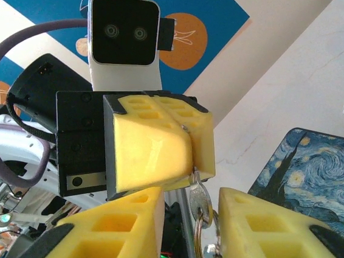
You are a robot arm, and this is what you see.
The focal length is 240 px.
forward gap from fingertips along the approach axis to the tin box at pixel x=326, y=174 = 137 mm
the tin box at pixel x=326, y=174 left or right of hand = right
